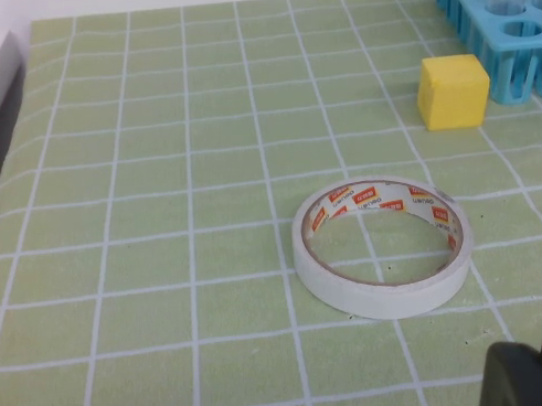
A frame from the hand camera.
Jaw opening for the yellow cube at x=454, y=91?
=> 4.7 cm
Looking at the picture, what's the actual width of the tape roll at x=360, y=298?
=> 9.2 cm
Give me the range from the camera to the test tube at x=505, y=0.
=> 48.5 cm
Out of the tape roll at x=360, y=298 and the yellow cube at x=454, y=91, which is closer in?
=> The tape roll
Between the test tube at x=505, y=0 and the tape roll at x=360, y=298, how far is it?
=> 27.6 cm
